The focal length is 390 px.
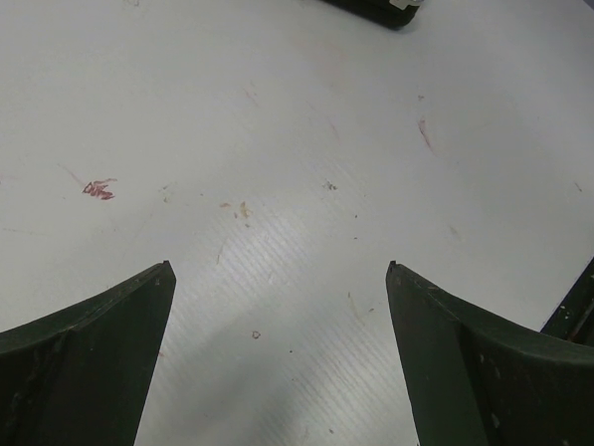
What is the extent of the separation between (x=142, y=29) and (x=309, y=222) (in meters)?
0.177

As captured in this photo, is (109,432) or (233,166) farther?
(233,166)

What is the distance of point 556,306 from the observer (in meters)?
0.271

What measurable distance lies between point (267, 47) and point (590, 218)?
29.2 centimetres

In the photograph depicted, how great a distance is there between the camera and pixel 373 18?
33.6 cm

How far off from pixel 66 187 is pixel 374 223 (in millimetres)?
183

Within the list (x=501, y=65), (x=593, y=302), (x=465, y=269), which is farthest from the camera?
(x=501, y=65)

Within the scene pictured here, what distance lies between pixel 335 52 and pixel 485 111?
0.137 m

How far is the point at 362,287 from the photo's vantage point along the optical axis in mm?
235

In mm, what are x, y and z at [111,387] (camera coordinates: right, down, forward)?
(-49, 43, 101)

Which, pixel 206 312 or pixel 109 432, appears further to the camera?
pixel 206 312

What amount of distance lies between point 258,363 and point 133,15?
24.6cm

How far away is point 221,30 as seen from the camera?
0.284 metres

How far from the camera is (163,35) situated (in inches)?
10.56

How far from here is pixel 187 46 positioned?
0.270m

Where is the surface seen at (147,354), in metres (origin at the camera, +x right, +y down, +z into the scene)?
(-0.048, 0.043, 0.124)

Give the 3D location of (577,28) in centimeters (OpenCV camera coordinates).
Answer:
(31.0, -21.5, 42.8)

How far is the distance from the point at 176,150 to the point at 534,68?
0.350m

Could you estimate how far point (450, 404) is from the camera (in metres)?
0.090

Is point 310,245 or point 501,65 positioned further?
point 501,65

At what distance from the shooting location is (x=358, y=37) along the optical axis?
322mm

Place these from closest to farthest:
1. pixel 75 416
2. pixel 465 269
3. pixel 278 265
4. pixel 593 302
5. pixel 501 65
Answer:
pixel 75 416
pixel 278 265
pixel 465 269
pixel 593 302
pixel 501 65

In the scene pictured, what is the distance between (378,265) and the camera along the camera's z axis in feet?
0.799
